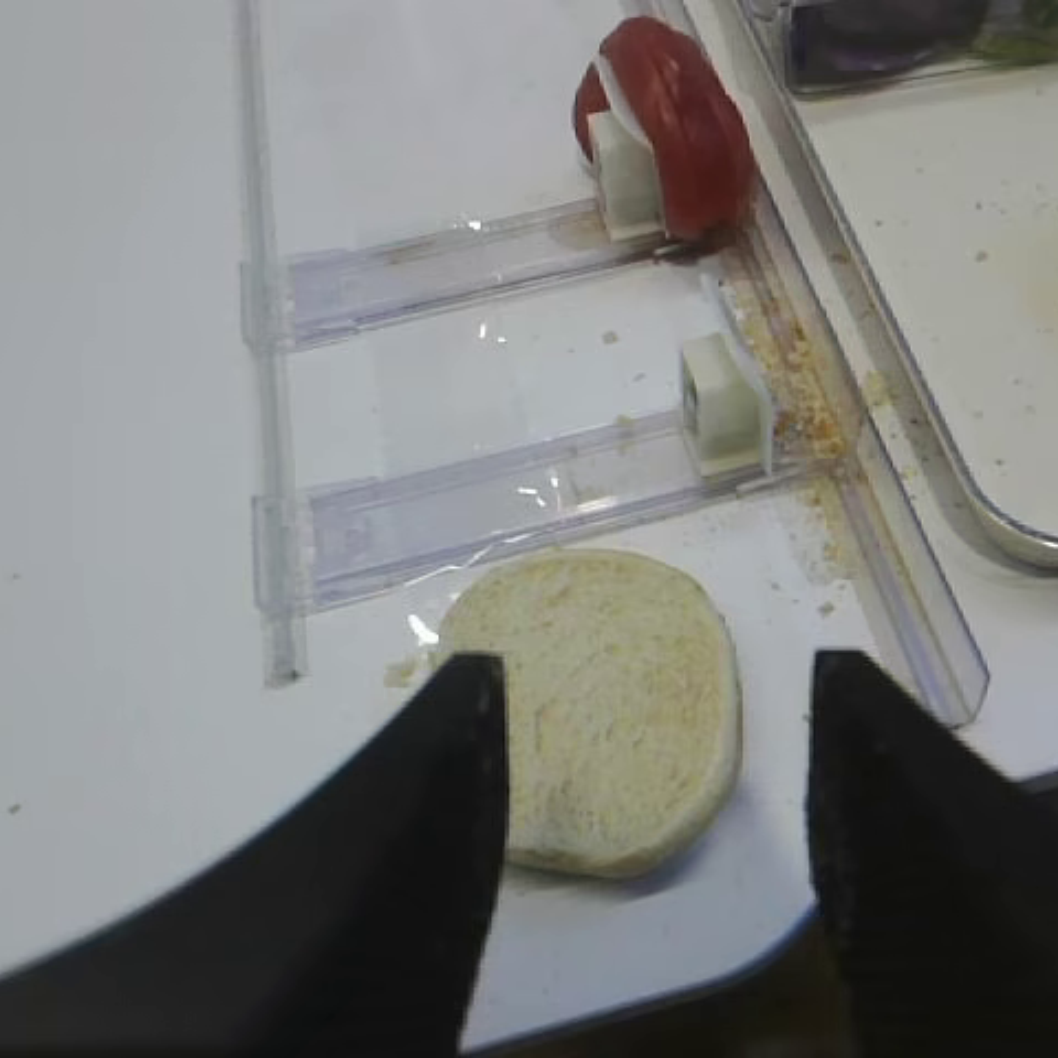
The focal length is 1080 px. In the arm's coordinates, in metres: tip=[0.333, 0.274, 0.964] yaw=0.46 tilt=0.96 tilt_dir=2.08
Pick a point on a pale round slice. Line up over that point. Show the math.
Pale round slice: at (611, 640)
Going straight down, the gripper lands at: (695, 971)
Offset right in the picture ≈ -0.020 m
Offset up in the picture ≈ 0.078 m
Picture right, in the arm's axes = (cos(yaw), sin(yaw)) = (cos(0.46), sin(0.46)) = (0.896, 0.444)
Picture up, in the arm's axes = (-sin(yaw), cos(yaw)) = (-0.444, 0.896)
Move = offset right × picture right + offset up × picture up = -0.020 × (0.896, 0.444) + 0.078 × (-0.444, 0.896) = (-0.053, 0.061) m
Target = tip + move = (0.333, 0.274) + (-0.053, 0.061) = (0.280, 0.335) m
Length of the move = √((-0.053)² + 0.061²) = 0.081 m
Lined up before the move (within 0.02 m)? 0.081 ≥ 0.02, so no
